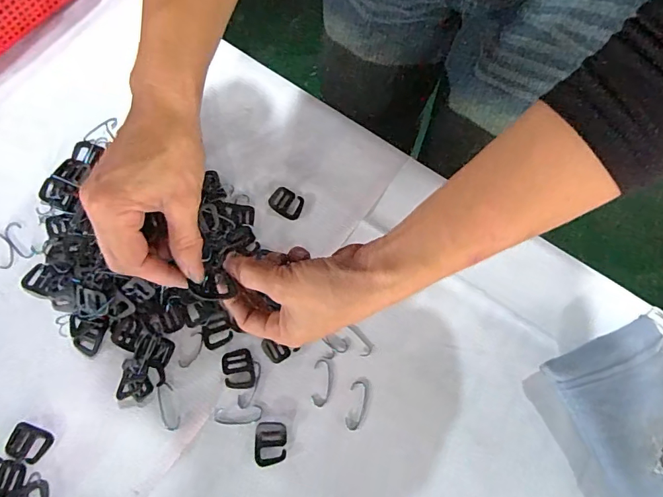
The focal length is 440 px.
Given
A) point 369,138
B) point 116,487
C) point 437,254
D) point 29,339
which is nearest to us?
point 437,254

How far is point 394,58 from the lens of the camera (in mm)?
526

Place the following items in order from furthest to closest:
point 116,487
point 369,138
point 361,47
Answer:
point 361,47 > point 369,138 > point 116,487

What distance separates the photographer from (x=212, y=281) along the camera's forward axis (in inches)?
12.22

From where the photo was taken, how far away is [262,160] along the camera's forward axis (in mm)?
444

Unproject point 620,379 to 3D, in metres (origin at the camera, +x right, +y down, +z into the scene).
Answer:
(0.229, 0.104, 0.347)

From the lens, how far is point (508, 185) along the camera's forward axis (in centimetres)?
23.6

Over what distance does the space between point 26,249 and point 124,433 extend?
19.5cm

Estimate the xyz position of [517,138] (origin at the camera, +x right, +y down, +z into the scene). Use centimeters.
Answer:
(10.5, -6.2, 24.8)

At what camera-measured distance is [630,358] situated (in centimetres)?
35.3

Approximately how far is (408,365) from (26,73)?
498 mm

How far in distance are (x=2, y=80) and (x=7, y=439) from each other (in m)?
0.362

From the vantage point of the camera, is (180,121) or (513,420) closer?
(180,121)

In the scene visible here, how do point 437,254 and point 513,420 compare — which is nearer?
point 437,254

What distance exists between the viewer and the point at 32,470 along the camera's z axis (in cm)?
34.3

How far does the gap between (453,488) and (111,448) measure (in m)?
0.276

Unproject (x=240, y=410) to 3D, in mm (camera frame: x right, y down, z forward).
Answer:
(-76, 135, 365)

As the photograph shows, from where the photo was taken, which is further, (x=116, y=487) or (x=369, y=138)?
(x=369, y=138)

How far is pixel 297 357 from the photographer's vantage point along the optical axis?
38.0cm

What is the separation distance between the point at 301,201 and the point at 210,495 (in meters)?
0.262

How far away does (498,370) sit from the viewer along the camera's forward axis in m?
0.380

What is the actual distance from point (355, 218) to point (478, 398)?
0.194 meters

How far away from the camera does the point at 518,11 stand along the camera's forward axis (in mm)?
372
